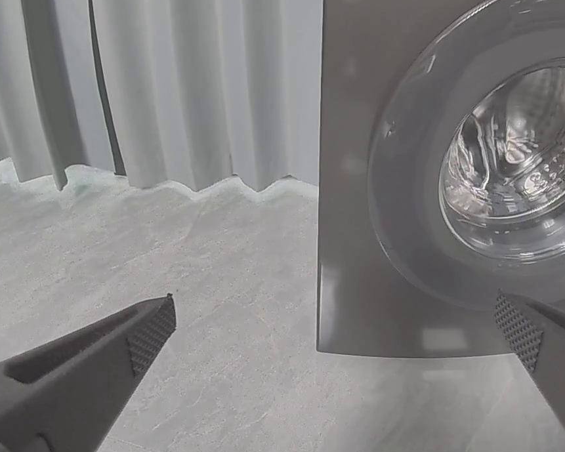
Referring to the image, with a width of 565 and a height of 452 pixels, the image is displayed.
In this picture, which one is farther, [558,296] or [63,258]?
[63,258]

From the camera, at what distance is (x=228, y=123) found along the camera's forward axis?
1.046m

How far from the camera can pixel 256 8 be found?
782 millimetres

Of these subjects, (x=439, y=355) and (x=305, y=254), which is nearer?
(x=439, y=355)

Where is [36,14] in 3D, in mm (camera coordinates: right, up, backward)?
(-766, 566, -776)

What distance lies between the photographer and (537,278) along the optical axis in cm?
44.3

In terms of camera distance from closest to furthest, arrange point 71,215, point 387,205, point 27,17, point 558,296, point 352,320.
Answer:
1. point 387,205
2. point 558,296
3. point 352,320
4. point 27,17
5. point 71,215

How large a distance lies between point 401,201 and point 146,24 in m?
0.892

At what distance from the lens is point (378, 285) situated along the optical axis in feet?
1.754

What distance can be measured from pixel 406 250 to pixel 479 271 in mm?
126

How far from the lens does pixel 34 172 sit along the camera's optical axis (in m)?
1.097

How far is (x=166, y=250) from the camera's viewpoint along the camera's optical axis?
96.6cm

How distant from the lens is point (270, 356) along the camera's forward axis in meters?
0.715

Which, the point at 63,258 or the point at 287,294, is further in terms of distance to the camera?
the point at 63,258

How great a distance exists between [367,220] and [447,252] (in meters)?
0.121

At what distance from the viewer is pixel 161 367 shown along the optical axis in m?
0.699

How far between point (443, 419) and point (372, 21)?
2.198ft

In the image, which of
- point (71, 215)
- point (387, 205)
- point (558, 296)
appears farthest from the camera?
point (71, 215)

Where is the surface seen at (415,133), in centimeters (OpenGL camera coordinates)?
(14.1, 9.4, -33.6)

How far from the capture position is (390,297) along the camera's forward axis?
0.549 meters

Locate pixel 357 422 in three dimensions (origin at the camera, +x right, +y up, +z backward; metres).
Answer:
(0.123, -0.362, -0.598)

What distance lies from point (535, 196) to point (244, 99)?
2.593 ft

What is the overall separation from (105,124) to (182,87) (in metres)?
0.347
